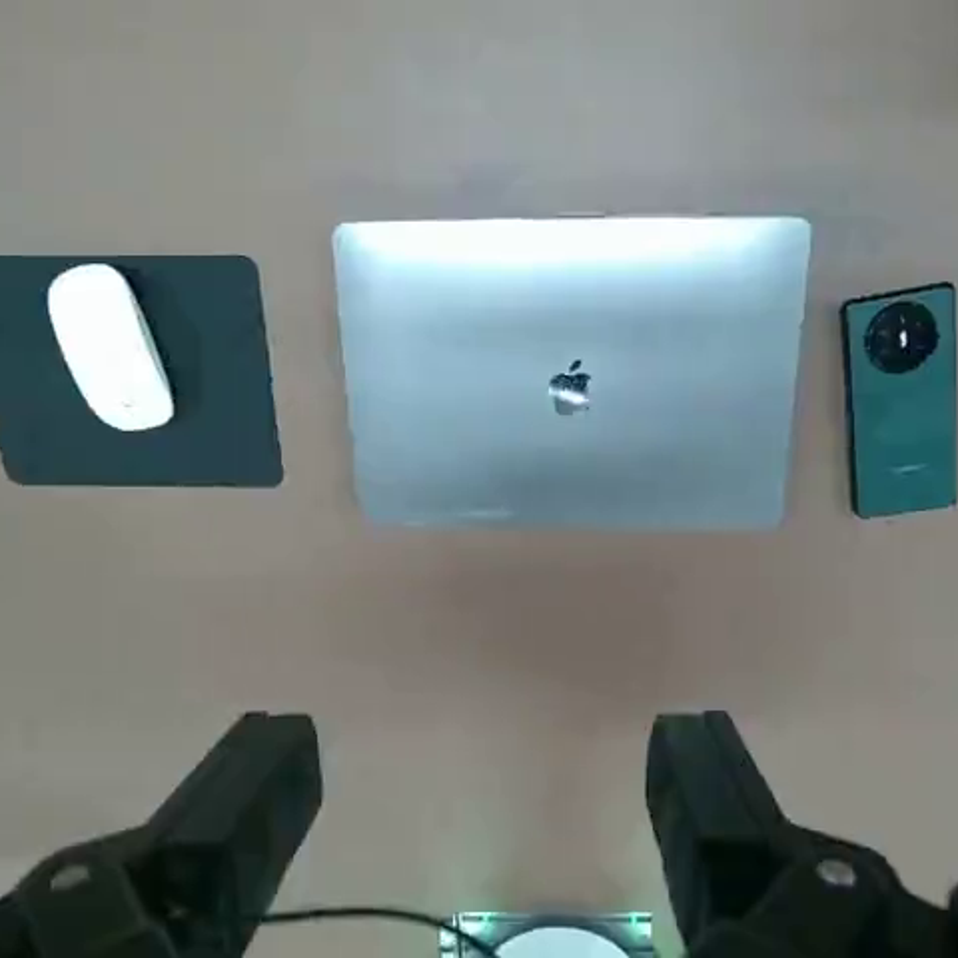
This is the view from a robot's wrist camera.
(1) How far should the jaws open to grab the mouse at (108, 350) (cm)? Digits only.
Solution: 6.1
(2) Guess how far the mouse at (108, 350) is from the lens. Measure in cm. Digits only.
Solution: 50.9
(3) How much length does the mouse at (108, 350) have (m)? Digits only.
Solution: 0.113
